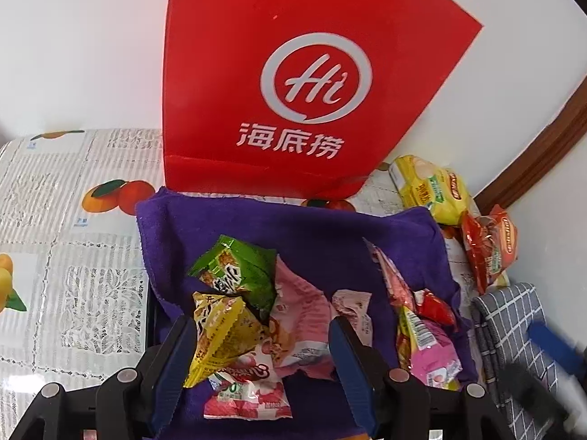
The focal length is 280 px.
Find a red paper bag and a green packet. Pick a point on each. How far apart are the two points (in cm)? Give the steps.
Red paper bag: pixel (304, 87), depth ≈ 17.9 cm
Green packet: pixel (235, 271), depth ≈ 20.0 cm
Gap across the image ≈ 14.6 cm
Depth gap = 20.0 - 17.9 = 2.1 cm
Total distance = √(gap across the image² + depth gap²) = √(14.6² + 2.1²) = 14.8 cm
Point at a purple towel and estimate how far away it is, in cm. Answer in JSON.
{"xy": [312, 231], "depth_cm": 27.6}
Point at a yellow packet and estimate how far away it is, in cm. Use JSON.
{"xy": [222, 334], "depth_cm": 16.1}
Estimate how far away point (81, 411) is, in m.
0.059
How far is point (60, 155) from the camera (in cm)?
26.6
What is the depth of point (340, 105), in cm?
19.6
